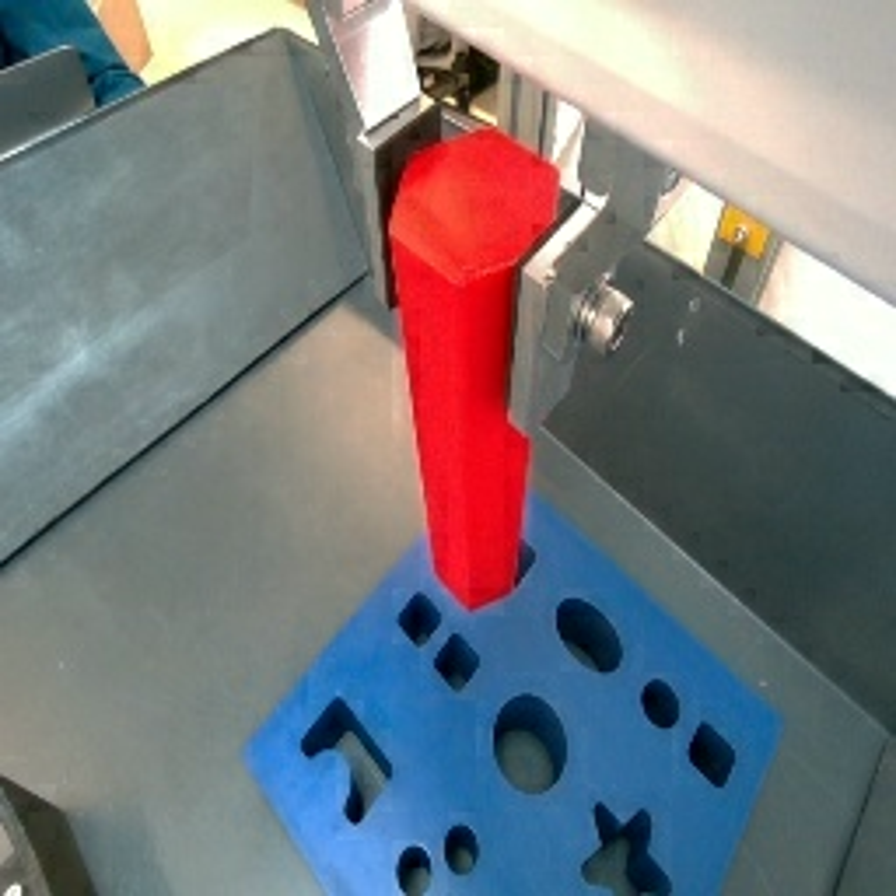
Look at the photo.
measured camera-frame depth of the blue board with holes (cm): 32
